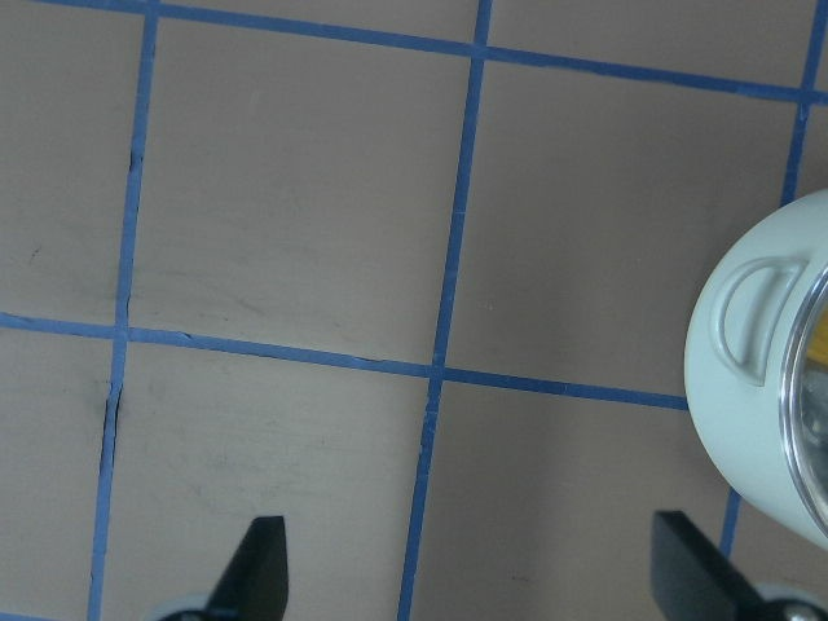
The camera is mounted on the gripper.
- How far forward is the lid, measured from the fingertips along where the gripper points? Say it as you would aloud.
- one hundred sixty-eight millimetres
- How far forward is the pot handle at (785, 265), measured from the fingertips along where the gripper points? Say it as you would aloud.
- one hundred eighty-seven millimetres
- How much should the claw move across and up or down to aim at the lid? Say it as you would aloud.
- one hundred ninety-seven millimetres right; fourteen millimetres up
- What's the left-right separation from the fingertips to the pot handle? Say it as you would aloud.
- one hundred ninety-eight millimetres right
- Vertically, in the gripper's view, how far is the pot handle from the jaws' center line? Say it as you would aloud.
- sixty-five millimetres up
